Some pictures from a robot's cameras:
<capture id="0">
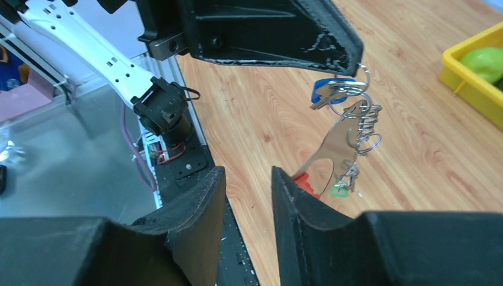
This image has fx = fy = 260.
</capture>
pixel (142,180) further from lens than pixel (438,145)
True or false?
true

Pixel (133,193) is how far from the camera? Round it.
about 0.50 m

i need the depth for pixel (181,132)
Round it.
about 0.50 m

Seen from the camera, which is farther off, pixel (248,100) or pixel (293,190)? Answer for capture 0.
pixel (248,100)

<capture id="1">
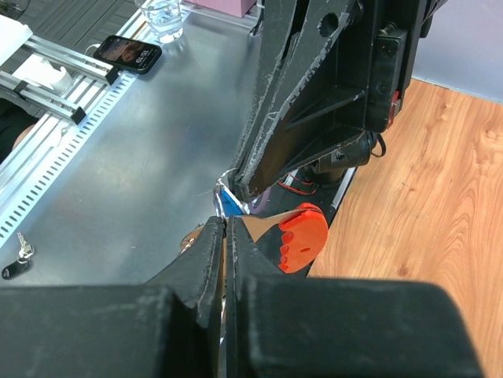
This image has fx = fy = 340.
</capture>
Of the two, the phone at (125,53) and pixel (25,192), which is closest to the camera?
pixel (25,192)

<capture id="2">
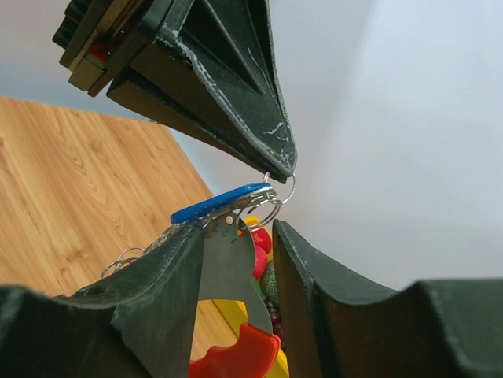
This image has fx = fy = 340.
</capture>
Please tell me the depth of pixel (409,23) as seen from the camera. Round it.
about 0.67 m

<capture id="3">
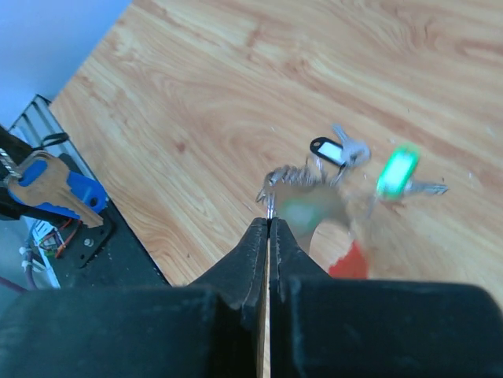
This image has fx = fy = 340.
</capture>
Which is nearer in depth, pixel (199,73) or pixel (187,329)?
pixel (187,329)

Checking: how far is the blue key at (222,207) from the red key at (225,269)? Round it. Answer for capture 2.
about 0.03 m

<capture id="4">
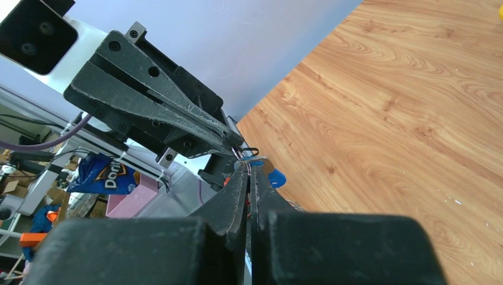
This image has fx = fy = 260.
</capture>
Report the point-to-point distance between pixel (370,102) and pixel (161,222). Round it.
about 0.56 m

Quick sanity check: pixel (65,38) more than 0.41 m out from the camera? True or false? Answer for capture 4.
false

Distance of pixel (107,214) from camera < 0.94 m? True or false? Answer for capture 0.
true

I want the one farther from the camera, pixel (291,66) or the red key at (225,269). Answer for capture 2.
pixel (291,66)

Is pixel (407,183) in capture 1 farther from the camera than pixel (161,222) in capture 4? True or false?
true

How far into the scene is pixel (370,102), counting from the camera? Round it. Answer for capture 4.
about 0.52 m

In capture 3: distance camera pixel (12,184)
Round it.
about 0.36 m

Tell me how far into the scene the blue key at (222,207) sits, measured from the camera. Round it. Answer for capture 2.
about 0.14 m

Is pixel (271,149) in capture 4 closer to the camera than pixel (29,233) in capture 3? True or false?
false

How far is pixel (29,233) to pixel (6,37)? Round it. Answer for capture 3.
about 0.34 m

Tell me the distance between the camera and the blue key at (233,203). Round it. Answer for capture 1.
about 0.15 m

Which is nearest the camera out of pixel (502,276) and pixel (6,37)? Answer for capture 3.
pixel (502,276)

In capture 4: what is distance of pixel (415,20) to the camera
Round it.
about 0.56 m

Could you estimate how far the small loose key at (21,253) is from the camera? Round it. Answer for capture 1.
about 0.53 m

